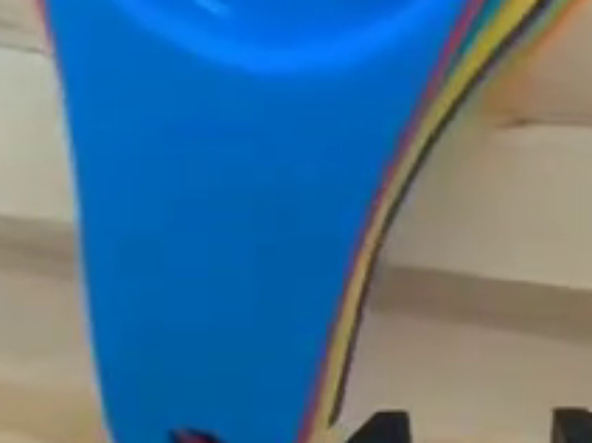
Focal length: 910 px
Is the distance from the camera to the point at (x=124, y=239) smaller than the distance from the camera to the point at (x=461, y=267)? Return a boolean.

true

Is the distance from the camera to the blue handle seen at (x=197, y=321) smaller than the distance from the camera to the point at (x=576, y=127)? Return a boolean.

true

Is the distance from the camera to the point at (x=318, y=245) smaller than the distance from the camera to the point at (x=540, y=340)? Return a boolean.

true

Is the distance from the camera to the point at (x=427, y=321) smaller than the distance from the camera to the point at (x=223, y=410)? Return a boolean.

false

